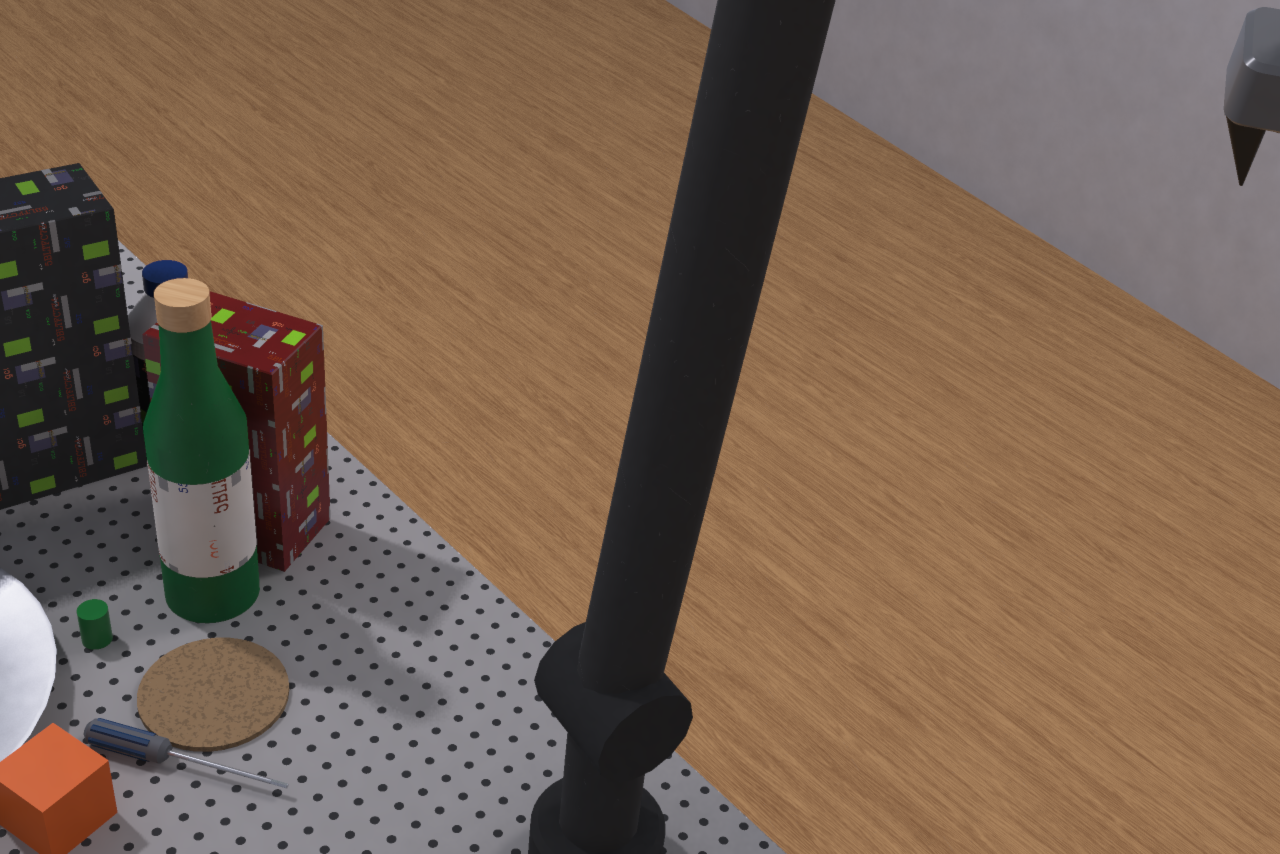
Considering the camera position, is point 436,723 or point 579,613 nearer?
point 436,723

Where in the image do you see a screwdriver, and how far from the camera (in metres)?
(149,747), 0.889 metres

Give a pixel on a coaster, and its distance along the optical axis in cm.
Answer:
(213, 694), 93.8 cm

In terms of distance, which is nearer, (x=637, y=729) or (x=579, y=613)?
(x=637, y=729)

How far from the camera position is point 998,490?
259.4cm

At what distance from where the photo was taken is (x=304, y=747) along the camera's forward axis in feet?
3.010

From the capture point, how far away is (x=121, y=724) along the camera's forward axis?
900mm

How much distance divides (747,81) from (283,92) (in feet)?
10.202

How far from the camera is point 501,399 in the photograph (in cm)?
266.9

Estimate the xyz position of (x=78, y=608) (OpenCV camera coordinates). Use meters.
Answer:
(-0.345, 0.112, 0.954)

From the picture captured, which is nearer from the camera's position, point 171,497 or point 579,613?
point 171,497

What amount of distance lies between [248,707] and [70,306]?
0.287 m

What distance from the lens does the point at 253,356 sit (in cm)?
94.6

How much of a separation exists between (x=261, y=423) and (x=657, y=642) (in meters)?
0.340

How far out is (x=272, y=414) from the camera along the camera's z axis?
953 mm

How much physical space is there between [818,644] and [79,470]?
1388 mm

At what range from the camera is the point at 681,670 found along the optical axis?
2200mm

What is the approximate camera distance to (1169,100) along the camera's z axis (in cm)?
293.0

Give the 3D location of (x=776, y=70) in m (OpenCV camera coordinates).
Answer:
(0.051, -0.134, 0.583)
